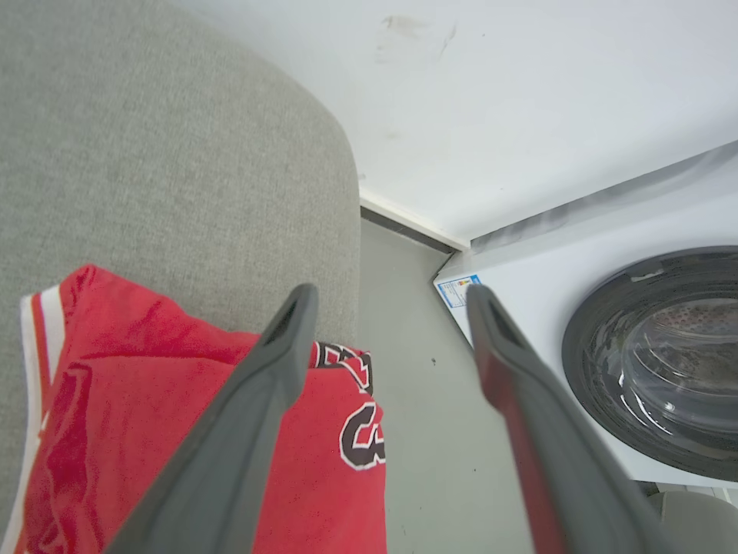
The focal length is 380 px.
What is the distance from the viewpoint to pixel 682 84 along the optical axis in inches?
17.95

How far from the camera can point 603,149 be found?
0.58 m

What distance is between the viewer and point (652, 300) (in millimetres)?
589

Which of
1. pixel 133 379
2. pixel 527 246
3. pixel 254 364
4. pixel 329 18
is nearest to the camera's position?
pixel 254 364

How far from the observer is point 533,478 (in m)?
0.07

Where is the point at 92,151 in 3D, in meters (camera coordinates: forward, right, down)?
(0.189, -0.137, -0.063)

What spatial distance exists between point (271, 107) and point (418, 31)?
24.7 cm

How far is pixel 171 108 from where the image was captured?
22.4cm

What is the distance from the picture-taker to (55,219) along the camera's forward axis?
170 millimetres

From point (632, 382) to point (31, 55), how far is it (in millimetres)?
928

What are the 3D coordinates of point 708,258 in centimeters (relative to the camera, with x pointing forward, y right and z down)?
(50.9, 48.8, -2.6)

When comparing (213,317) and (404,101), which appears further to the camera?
(404,101)

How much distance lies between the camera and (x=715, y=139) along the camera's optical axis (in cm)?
53.5

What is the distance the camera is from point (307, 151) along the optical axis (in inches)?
11.67

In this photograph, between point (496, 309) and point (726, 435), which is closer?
point (496, 309)

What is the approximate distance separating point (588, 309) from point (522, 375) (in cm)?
69.7

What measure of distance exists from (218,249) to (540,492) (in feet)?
0.66

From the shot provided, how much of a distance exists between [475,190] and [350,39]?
36.6 centimetres

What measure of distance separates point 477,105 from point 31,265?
0.52m

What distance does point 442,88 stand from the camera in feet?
1.63

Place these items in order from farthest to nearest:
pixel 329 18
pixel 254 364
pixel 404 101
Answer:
pixel 404 101 > pixel 329 18 > pixel 254 364

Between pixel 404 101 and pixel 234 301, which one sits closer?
pixel 234 301

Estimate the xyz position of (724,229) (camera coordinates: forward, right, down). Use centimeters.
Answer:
(49.4, 50.0, -6.6)
